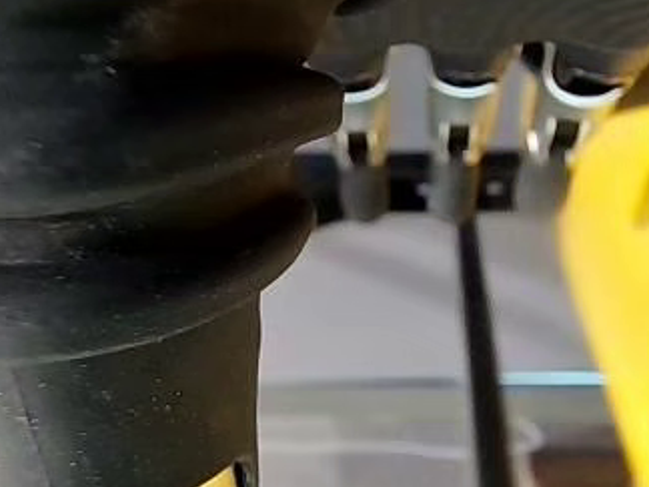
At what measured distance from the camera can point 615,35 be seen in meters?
0.093

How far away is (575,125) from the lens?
0.129 meters

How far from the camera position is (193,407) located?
0.069 meters

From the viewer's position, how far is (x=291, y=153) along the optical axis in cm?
7.1

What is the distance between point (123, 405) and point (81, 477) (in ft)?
0.036

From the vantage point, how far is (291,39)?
0.063 meters

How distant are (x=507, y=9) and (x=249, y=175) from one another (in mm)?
49

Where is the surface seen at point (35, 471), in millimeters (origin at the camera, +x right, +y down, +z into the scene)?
(-32, 25, 68)

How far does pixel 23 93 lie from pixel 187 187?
0.015 m

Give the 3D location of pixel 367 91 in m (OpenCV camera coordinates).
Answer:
(0.010, -0.035, 0.143)

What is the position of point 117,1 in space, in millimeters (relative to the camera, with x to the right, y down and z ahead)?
(-15, -18, 48)

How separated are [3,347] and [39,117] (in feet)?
0.073

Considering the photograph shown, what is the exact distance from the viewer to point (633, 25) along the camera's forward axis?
9.0cm

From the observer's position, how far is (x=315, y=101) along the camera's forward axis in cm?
6.7

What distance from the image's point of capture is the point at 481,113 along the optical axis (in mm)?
144

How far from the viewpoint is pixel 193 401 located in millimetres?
69
